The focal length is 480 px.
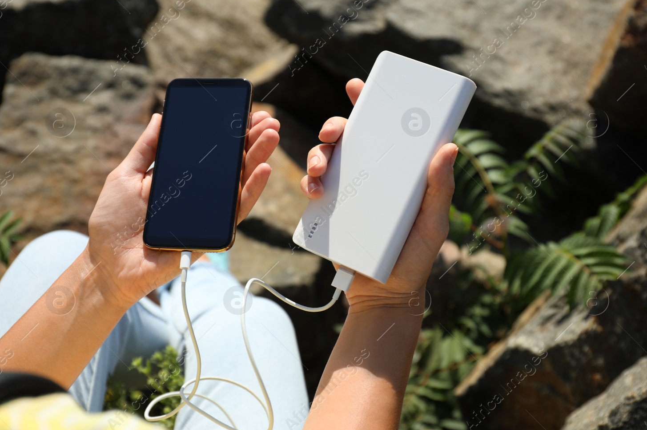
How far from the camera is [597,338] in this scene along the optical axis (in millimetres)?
2022

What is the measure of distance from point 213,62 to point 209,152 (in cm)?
291

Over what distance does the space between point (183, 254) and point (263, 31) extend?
3631mm

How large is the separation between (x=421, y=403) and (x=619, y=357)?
3.13 ft

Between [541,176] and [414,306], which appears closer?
[414,306]

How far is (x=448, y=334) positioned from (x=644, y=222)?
1163 mm

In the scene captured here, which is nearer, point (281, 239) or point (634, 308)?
point (634, 308)

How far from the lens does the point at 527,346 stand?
2169 mm

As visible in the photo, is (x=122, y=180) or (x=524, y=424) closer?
(x=122, y=180)

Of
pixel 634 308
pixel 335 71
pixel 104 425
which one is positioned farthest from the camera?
pixel 335 71

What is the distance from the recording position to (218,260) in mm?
2647

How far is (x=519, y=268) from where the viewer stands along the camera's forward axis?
7.57 feet

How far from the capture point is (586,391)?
207 centimetres

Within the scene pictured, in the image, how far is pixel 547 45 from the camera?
3.09 metres

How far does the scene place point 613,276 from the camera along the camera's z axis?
2.02m

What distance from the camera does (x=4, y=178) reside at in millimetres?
2992

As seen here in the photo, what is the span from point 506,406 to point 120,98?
9.61 ft

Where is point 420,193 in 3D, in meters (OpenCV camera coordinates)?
(0.28, -0.06, 1.38)

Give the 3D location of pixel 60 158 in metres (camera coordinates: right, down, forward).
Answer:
(-1.62, -0.35, 3.00)

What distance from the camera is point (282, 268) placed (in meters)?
2.94

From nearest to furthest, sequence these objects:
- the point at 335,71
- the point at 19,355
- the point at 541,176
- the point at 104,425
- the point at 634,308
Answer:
the point at 104,425, the point at 19,355, the point at 634,308, the point at 541,176, the point at 335,71

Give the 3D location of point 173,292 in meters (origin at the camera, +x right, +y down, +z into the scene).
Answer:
(-0.68, 0.35, 2.20)

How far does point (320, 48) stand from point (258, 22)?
4.58 feet
